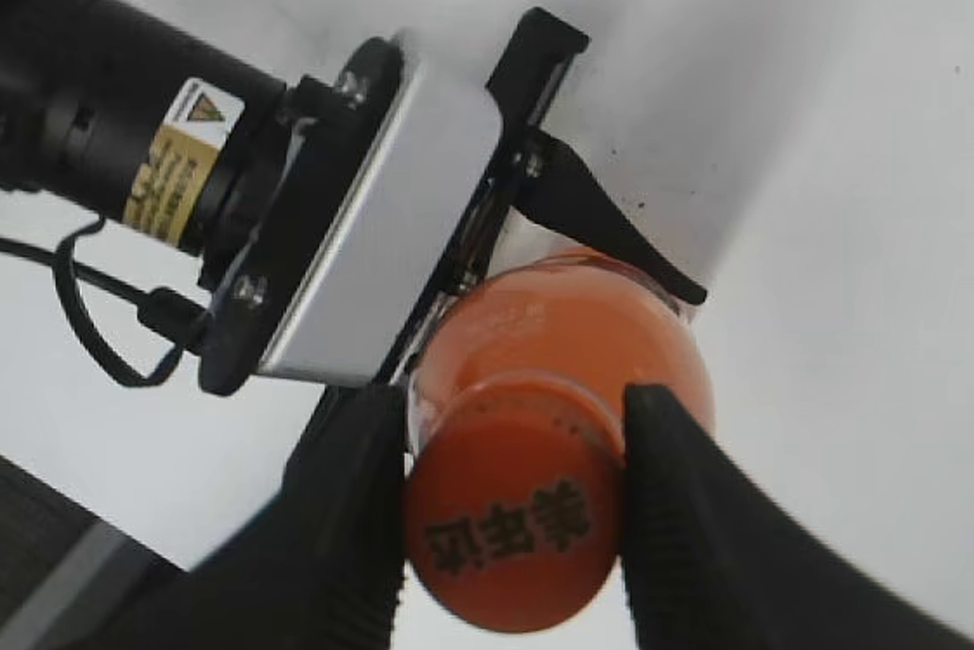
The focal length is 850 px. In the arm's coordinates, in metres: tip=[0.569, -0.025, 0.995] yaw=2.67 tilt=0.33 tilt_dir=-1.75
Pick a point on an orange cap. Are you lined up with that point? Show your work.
Orange cap: at (514, 527)
Spot straight below the gripper: (518, 450)
Offset right in the picture ≈ 0.000 m
Offset up in the picture ≈ -0.005 m
Picture right, in the arm's axes = (cos(yaw), sin(yaw)) = (cos(2.67), sin(2.67)) = (-0.891, 0.454)
Picture up, in the arm's axes = (-sin(yaw), cos(yaw)) = (-0.454, -0.891)
Move = offset right × picture right + offset up × picture up = 0.000 × (-0.891, 0.454) + (-0.005) × (-0.454, -0.891) = (0.002, 0.004) m
Target = tip + move = (0.569, -0.025) + (0.002, 0.004) = (0.571, -0.021) m
Length of the move = √(0.002² + 0.004²) = 0.004 m
Lined up (within 0.02 m)? 0.004 < 0.02, so yes
